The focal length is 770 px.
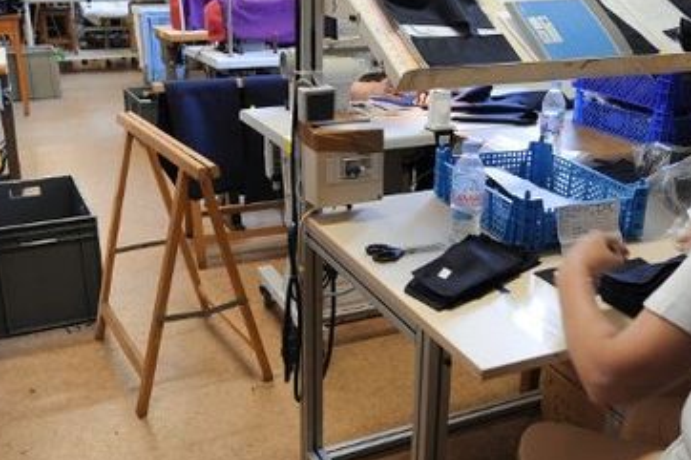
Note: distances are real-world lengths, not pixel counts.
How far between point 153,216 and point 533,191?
8.68 ft

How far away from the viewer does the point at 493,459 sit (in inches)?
87.3

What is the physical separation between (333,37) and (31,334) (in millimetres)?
1549

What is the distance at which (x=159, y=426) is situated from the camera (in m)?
2.36

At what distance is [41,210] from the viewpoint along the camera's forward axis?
3.17 metres

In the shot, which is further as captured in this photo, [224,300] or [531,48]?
[224,300]

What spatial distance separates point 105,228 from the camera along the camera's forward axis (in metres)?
3.88

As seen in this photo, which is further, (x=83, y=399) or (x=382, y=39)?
(x=83, y=399)

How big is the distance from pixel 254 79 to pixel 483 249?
1.98m

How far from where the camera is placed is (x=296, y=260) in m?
1.88

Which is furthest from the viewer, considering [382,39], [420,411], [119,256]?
[119,256]

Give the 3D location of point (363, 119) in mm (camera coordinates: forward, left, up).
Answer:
(1782, -42, 254)

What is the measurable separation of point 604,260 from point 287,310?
0.93 metres

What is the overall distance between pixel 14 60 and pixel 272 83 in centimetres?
391

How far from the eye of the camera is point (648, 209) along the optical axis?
182 cm

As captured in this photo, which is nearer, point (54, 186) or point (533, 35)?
point (533, 35)

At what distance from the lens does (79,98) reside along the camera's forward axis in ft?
22.6

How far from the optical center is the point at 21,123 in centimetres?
595

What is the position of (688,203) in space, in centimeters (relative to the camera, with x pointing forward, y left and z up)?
(187, -83, 6)

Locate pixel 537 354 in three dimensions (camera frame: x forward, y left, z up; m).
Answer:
(1.24, -0.31, -0.20)

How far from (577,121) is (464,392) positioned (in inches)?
37.7

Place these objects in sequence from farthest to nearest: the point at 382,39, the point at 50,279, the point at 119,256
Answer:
the point at 119,256, the point at 50,279, the point at 382,39

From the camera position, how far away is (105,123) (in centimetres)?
598
